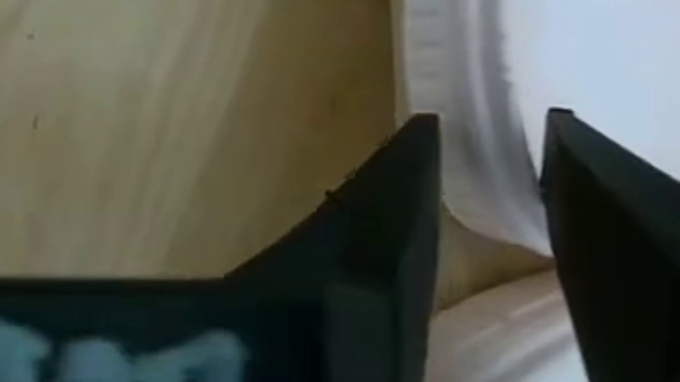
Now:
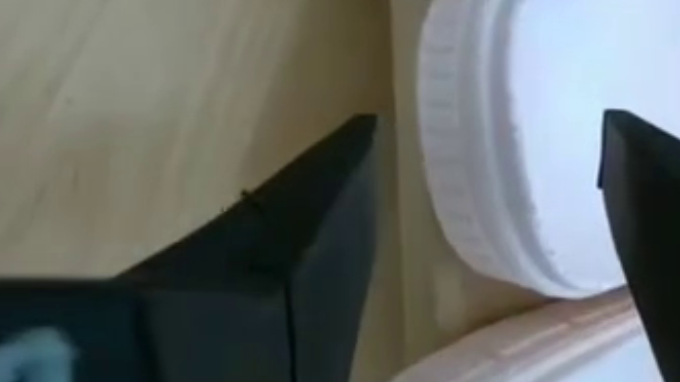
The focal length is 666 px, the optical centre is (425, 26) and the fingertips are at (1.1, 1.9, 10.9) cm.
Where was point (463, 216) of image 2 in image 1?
[458, 166]
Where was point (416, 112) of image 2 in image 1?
[403, 54]
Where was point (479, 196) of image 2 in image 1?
[469, 147]
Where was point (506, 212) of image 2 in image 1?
[498, 166]
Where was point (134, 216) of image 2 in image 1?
[104, 174]
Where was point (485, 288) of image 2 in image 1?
[485, 248]
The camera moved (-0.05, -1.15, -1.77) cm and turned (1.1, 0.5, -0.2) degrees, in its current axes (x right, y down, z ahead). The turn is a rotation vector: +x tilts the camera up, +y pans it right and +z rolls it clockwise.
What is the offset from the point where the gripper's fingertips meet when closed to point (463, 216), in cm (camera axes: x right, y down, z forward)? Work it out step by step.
In image 1: (458, 166)
Lens distortion: small
Without the rotation = (458, 166) rotated by (-1.1, -0.5, 0.2) degrees = (452, 179)
Parallax in y = 179 - 216 = -37 px
Pixels from centre = 179 - 26 = 153 px
Depth = (focal length · move down - pixels from centre · move ahead) / parallax = (666 · (-1.15) - 153 · (-1.77)) / (-37) = (-765.9 - (-270.81)) / (-37) = -495.09 / (-37) = 13.4 cm
Right of the camera = (x - centre x) · depth / focal length = (463 - 425) · 13.4 / 666 = 0.8 cm
Down from the camera = (y - centre y) · depth / focal length = (216 - 26) · 13.4 / 666 = 3.8 cm
From the fingertips = (right, down, depth) - fingertips = (0.8, 3.8, 13.4) - (1.1, 1.9, 10.9) = (-0.3, 1.9, 2.5) cm
If I closed now, would that point be between the fingertips? no
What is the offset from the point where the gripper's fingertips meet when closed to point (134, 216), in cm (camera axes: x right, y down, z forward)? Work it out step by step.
In image 1: (104, 174)
Lens distortion: small
Without the rotation = (104, 174) rotated by (-1.1, -0.5, 0.2) degrees = (95, 187)
Parallax in x = 95 - 134 = -39 px
Pixels from centre = 95 - 425 = -330 px
Depth = (focal length · move right - pixels from centre · move ahead) / parallax = (666 · (-0.05) - (-330) · (-1.77)) / (-39) = (-33.3 - 584.1) / (-39) = -617.4 / (-39) = 15.8 cm
Right of the camera = (x - centre x) · depth / focal length = (134 - 425) · 15.8 / 666 = -6.9 cm
Down from the camera = (y - centre y) · depth / focal length = (216 - 26) · 15.8 / 666 = 4.5 cm
From the fingertips = (right, down, depth) - fingertips = (-6.9, 4.5, 15.8) - (1.1, 1.9, 10.9) = (-8.0, 2.6, 4.9) cm
If I closed now, would that point be between the fingertips? no
